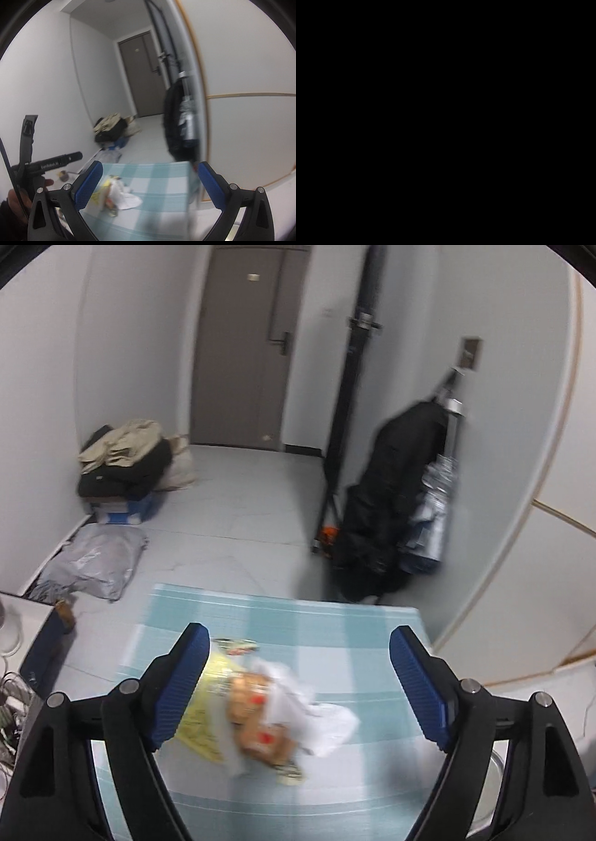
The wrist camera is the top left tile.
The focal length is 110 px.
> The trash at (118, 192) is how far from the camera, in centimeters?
32.0 cm
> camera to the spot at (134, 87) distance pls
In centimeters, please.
253.8 cm
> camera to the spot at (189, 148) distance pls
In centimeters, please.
54.1 cm
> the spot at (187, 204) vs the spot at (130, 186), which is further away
the spot at (130, 186)
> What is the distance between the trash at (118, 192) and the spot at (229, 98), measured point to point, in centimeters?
45.3 cm
